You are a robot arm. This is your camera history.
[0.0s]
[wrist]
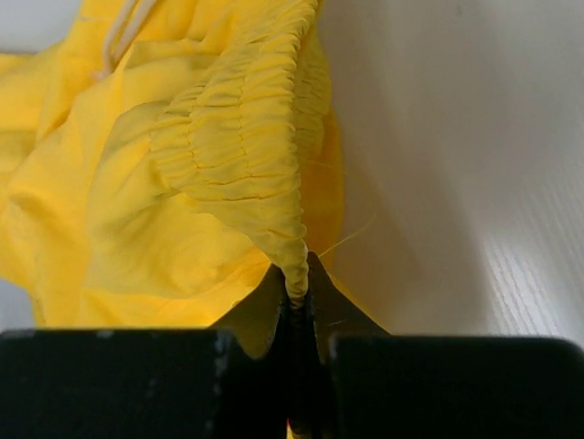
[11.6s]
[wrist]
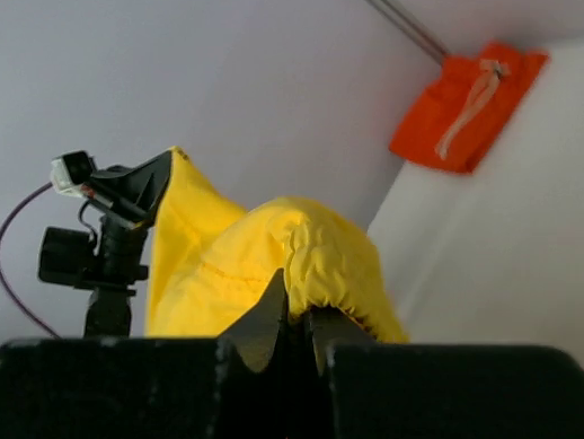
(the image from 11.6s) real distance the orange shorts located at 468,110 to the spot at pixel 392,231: 286 millimetres
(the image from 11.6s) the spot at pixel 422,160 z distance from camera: 927 millimetres
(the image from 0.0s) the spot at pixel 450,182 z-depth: 224 millimetres
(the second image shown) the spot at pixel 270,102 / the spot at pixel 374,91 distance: 251 millimetres
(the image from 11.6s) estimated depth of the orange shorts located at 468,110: 851 millimetres
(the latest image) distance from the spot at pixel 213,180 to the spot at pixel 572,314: 674 millimetres
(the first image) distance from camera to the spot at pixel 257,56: 156 millimetres
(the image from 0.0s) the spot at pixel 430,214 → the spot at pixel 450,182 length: 20 millimetres
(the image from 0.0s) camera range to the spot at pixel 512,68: 200 millimetres
